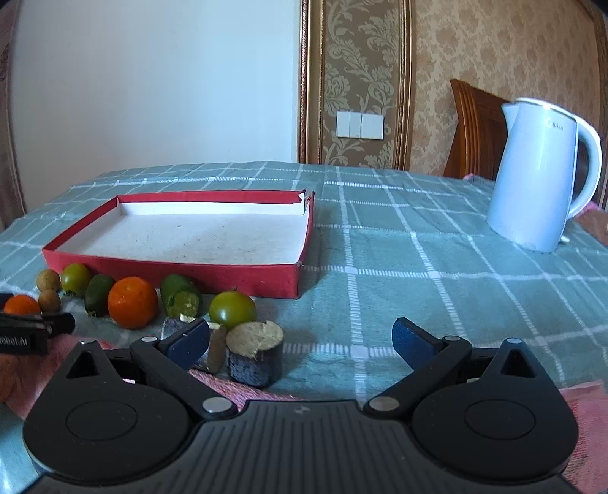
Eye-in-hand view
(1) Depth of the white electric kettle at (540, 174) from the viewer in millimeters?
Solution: 300
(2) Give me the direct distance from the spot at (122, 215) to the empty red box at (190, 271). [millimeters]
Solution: 281
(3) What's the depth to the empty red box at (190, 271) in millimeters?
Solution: 225
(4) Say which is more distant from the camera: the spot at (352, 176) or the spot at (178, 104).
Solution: spot at (178, 104)
